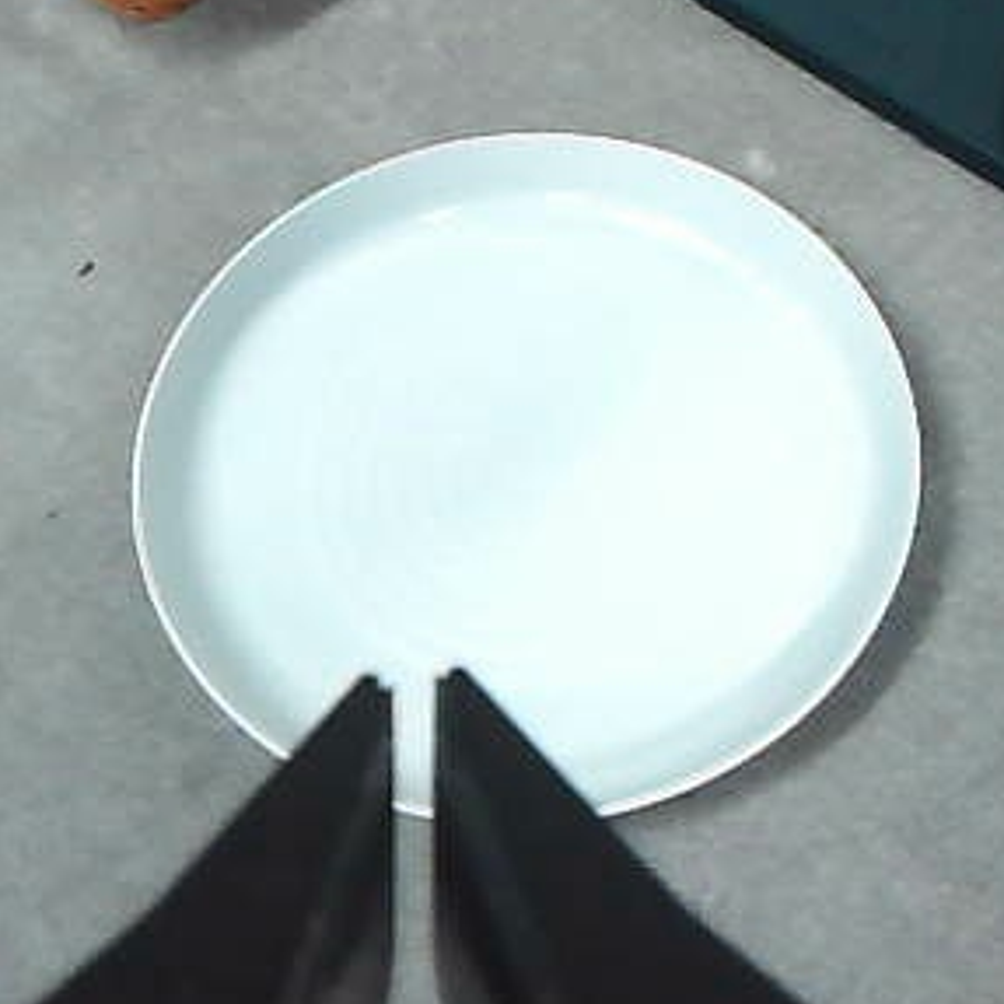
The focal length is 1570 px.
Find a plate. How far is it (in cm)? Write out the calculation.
Location: (536, 411)
Opposite edges: (134, 474), (918, 474)
Size in pixels = 918 - 134 = 784 px
Physical size ≈ 18.5 cm
Distance from the camera = focal length · physical size / size in pixels = 1570 · 18.5 / 784 = 37.0 cm
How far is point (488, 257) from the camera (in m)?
0.42
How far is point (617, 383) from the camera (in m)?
0.40
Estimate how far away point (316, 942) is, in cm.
8.3
